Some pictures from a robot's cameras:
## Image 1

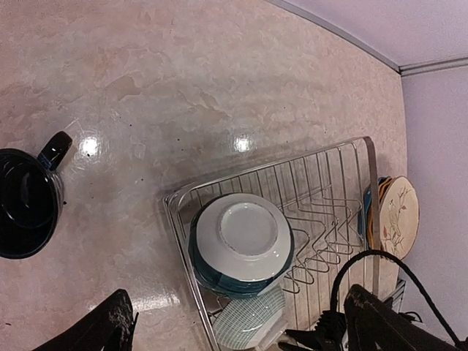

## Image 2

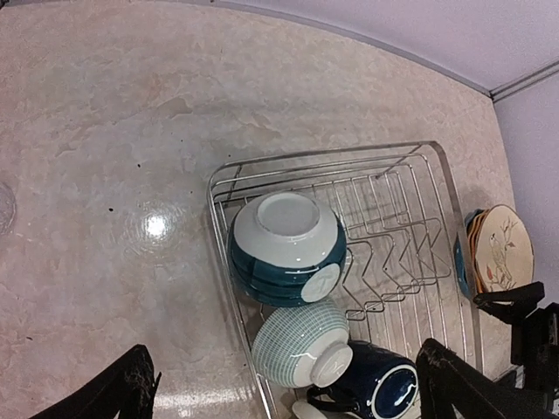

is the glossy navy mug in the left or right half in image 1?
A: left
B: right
A

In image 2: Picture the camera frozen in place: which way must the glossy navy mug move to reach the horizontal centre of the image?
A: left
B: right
A

